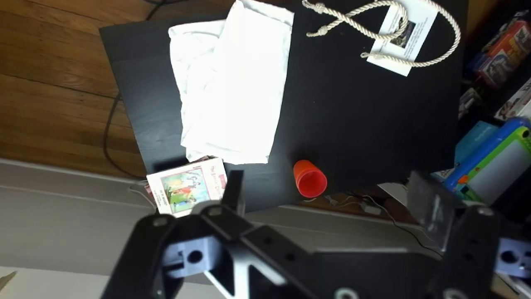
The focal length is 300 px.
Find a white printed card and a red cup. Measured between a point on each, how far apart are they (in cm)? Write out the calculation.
White printed card: at (422, 21), depth: about 77.3 cm
Red cup: at (308, 178), depth: about 85.6 cm
Offset across the image: about 49.2 cm
Depth offset = 85.6 - 77.3 = 8.3 cm
Distance = sqrt(offset across the image^2 + depth offset^2) = sqrt(49.2^2 + 8.3^2) = 49.9 cm
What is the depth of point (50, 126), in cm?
120.8
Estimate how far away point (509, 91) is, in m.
1.084
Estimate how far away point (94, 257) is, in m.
0.864
